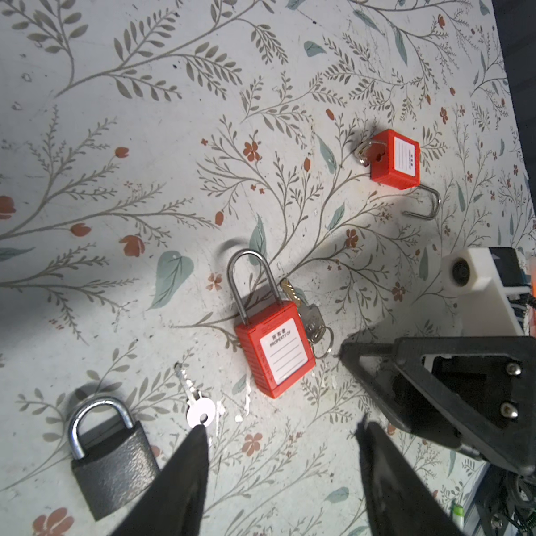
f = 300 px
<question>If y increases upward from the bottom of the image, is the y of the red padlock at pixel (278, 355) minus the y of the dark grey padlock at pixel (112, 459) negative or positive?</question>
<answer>Positive.</answer>
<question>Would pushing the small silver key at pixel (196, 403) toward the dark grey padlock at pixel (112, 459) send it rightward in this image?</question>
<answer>No.</answer>
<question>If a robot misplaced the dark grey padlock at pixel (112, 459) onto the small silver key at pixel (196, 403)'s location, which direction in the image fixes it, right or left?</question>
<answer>Left.</answer>
